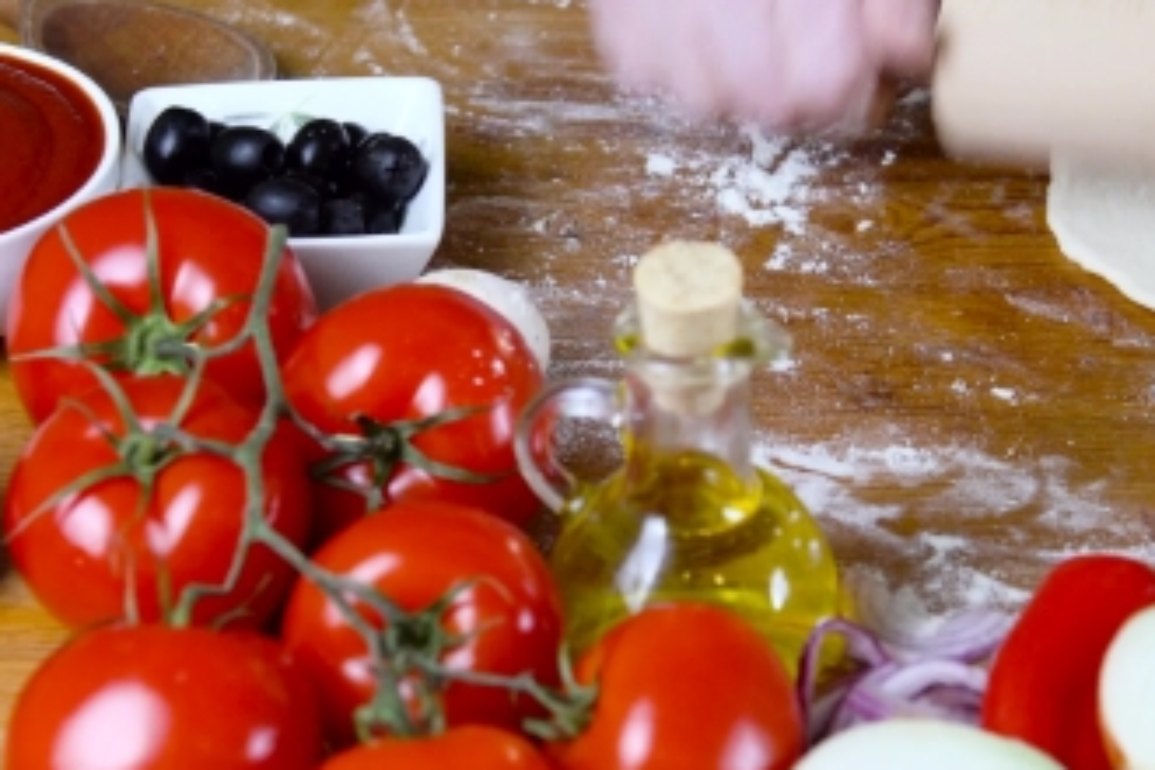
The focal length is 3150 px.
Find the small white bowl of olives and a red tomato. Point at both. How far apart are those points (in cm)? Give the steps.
Small white bowl of olives: pixel (309, 166), depth ≈ 88.7 cm
Red tomato: pixel (159, 761), depth ≈ 68.0 cm
Offset in the image plane ≈ 14.5 cm
Depth offset = 88.7 − 68.0 = 20.7 cm
Straight-line distance = √(offset in the image plane² + depth offset²) = √(14.5² + 20.7²) = 25.3 cm
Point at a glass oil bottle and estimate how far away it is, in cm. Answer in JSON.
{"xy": [680, 467], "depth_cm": 73.4}
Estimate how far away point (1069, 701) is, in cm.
72.0
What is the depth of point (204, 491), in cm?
72.8
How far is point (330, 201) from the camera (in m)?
0.878
